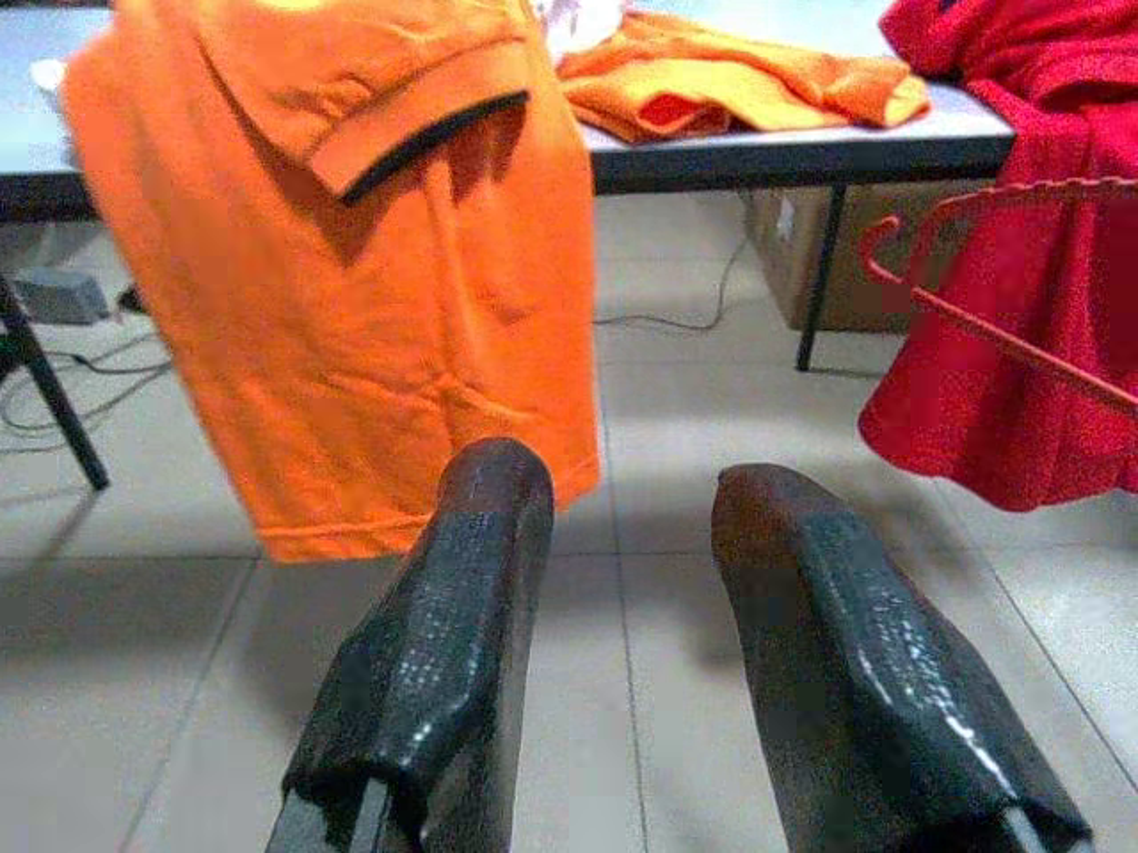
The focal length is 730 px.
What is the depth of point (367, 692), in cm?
5.8
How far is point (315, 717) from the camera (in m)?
0.06
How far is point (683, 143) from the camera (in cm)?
38.3
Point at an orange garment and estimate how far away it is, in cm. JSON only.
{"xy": [358, 342], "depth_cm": 34.7}
